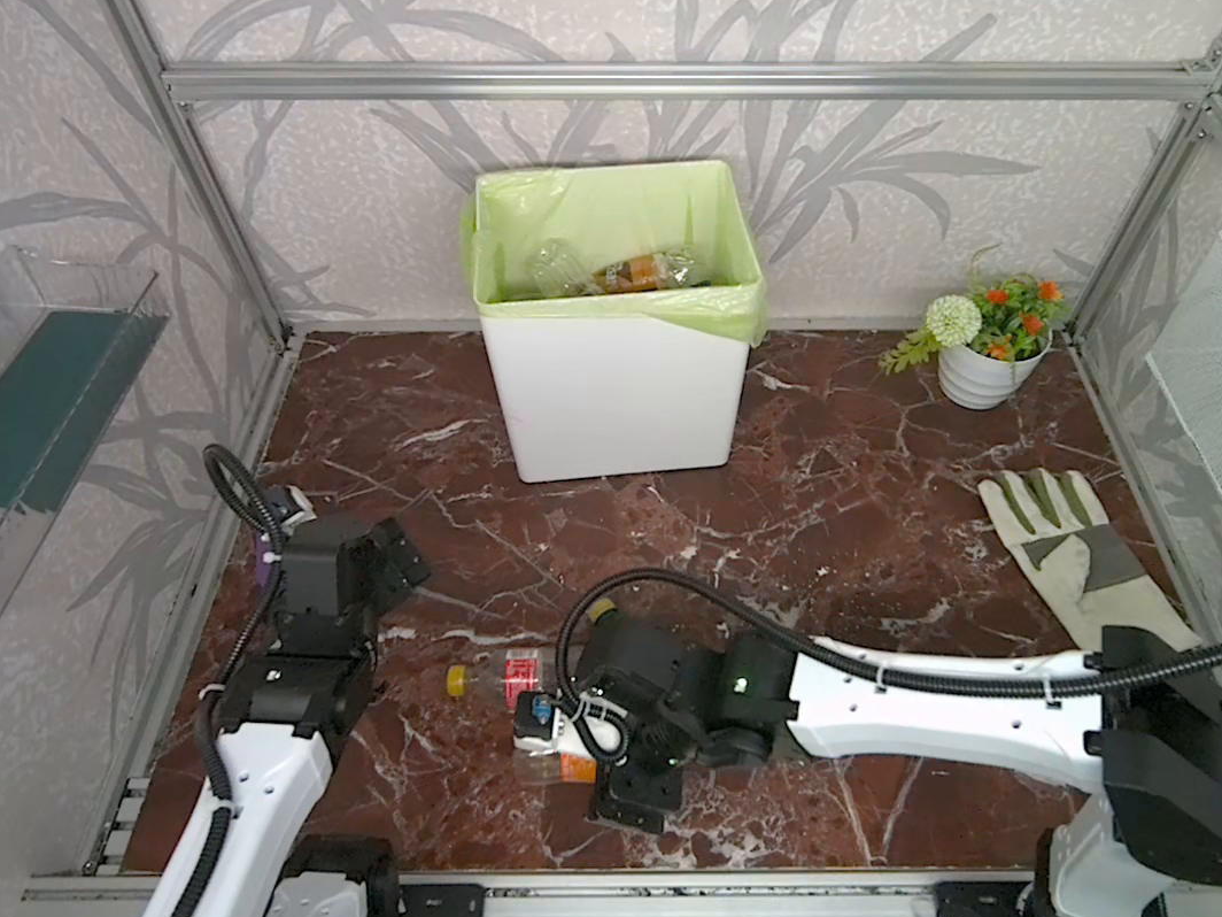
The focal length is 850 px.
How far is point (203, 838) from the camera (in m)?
0.479
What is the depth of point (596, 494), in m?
1.060
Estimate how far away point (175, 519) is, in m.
1.034
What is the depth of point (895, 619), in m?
0.950
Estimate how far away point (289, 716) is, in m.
0.544
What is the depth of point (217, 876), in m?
0.462
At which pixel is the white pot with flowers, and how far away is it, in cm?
(981, 341), 104.7 cm
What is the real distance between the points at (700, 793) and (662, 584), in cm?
31.8
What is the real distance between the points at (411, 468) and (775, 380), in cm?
50.6
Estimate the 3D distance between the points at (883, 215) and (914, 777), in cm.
70.0
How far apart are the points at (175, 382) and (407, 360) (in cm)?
29.5
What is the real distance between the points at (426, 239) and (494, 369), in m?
0.344
